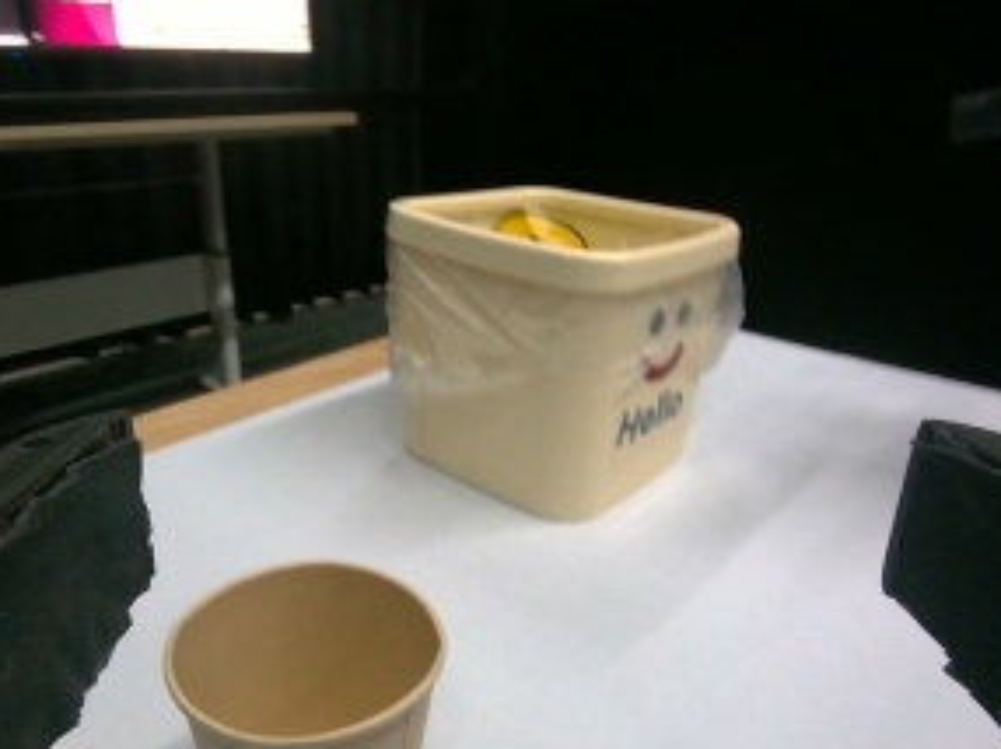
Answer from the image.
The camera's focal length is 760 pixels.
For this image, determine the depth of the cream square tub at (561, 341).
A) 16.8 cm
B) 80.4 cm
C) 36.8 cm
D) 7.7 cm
C)
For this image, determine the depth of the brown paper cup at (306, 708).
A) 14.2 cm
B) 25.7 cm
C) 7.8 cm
B)
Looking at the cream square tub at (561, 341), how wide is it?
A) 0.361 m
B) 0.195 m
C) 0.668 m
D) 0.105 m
B)
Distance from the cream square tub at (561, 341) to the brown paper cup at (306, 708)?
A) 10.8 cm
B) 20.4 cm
B)
